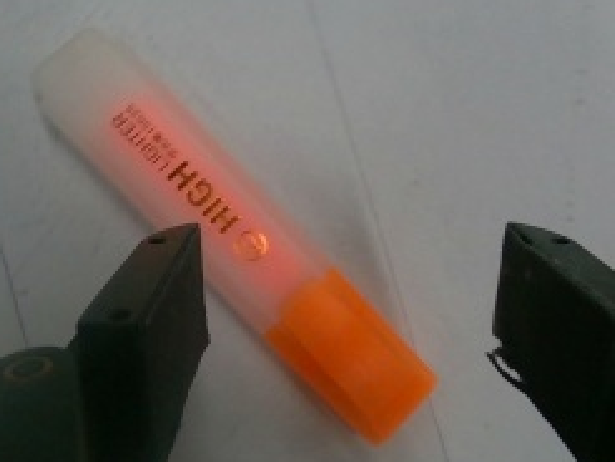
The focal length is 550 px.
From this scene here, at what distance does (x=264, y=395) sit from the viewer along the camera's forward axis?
14.3 centimetres

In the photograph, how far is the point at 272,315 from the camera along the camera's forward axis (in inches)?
5.19

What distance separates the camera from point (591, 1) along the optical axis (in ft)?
0.539

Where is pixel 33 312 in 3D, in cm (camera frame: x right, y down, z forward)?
(-6.8, 2.0, 13.5)

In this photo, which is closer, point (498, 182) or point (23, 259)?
point (23, 259)

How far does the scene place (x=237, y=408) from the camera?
0.142 metres

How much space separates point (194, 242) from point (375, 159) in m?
0.072

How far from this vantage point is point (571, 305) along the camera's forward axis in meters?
0.079

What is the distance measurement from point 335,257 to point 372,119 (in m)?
0.040

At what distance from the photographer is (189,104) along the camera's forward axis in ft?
0.471

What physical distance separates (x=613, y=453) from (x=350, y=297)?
0.071 metres

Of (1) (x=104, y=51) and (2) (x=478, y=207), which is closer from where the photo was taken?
(1) (x=104, y=51)

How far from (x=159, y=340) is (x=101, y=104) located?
77mm

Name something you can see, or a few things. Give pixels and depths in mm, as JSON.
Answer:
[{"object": "orange highlighter", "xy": [237, 239], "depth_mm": 130}]

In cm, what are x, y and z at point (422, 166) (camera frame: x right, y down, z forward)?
(3.2, -1.8, 15.3)

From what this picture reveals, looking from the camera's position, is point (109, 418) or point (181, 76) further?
point (181, 76)

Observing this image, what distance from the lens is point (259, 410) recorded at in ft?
0.468

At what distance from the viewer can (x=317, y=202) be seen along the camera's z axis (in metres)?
0.148
